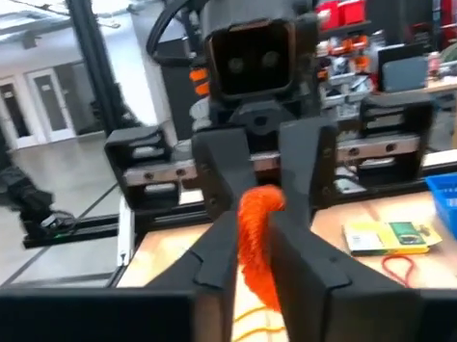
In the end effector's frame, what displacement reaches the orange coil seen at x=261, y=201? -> 0.2in to the right, 0.2in up and 0.3in forward
